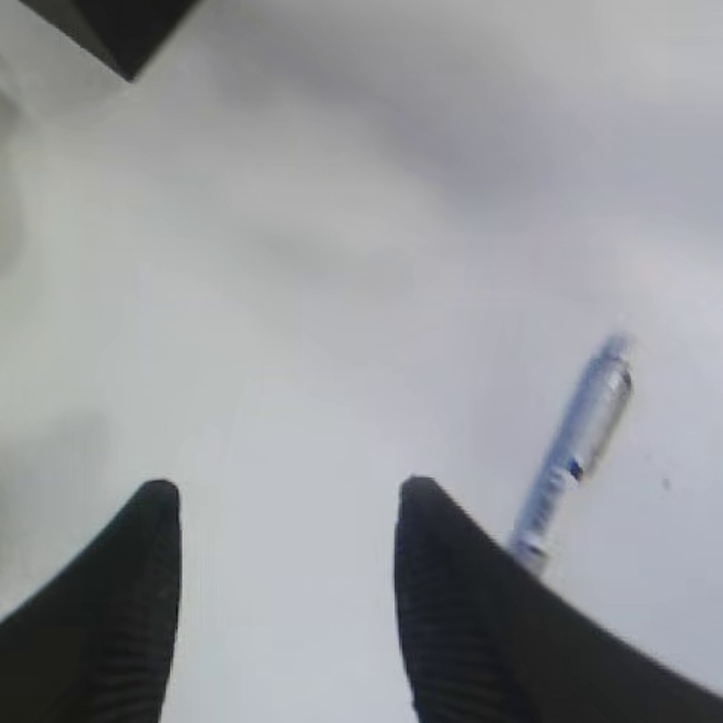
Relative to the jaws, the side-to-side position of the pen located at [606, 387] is 13 centimeters right.
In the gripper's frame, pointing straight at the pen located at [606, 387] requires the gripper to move down.
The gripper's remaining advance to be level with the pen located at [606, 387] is 16 centimeters.
